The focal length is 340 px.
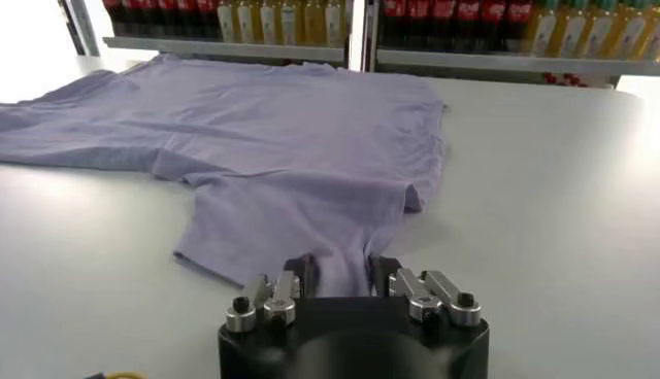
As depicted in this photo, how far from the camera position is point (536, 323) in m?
0.204

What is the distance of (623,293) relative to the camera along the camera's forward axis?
0.218 m

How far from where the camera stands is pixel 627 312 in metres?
0.207

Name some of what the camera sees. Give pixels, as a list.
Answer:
- sleeve cloth (289,145)

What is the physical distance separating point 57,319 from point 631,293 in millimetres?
369

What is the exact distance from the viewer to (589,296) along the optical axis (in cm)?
21.7

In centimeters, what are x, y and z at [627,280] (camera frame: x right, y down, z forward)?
(19.8, 6.0, 22.6)

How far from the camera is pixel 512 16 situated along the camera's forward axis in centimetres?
90.2

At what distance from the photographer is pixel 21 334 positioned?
0.669ft

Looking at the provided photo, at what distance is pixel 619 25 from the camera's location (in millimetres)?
895

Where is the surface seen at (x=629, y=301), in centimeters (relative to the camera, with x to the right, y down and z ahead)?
(18.8, 7.0, 21.3)

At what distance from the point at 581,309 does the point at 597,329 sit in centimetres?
1.3

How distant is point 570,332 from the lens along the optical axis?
200mm
